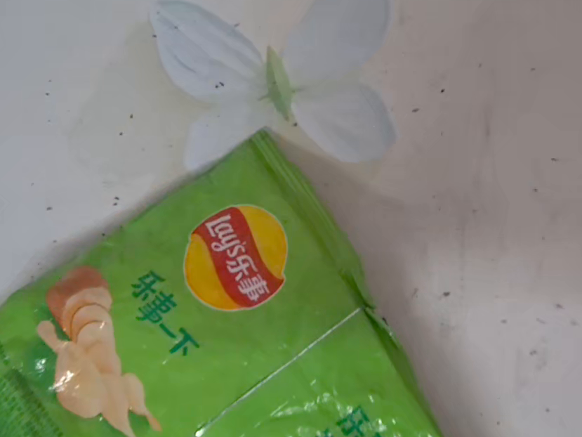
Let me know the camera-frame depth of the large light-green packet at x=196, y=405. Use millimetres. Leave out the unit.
168
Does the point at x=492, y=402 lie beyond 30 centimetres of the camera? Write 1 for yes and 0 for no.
0
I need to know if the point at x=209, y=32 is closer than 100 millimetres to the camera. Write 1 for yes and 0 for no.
0
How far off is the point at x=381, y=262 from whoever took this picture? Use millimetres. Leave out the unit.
182
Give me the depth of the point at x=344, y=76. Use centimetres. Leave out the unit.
20.0
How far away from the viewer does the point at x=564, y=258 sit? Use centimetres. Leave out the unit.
16.6
